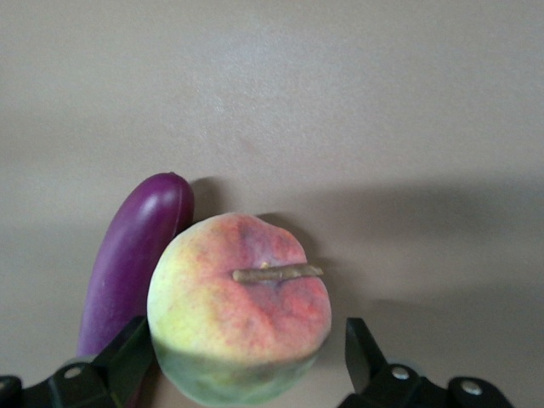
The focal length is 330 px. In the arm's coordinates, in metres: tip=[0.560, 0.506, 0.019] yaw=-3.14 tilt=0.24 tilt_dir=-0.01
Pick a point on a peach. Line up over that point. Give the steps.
Peach: pixel (235, 343)
Going straight down, the gripper lands at: (252, 325)
Gap right in the image ≈ 0.006 m, ignoring height (the point only appears left of the landing spot because of the viewpoint)
Gap up in the image ≈ 0.015 m, ignoring height (the point only appears below the landing spot because of the viewpoint)
Image right, in the arm's axes = (cos(yaw), sin(yaw)) = (cos(-3.14), sin(-3.14)) = (-1.000, -0.002)
Image up, in the arm's axes = (-sin(yaw), cos(yaw)) = (0.002, -1.000)
Move = gap right * image right + gap up * image up = 0.006 * (-1.000, -0.002) + 0.015 * (0.002, -1.000) = (-0.006, -0.015) m
Goal = tip + move = (0.560, 0.506) + (-0.006, -0.015) = (0.554, 0.491) m
Length of the move = sqrt((-0.006)^2 + (-0.015)^2) = 0.016 m
Already lined up (within 0.02 m)? 0.016 < 0.02, so yes
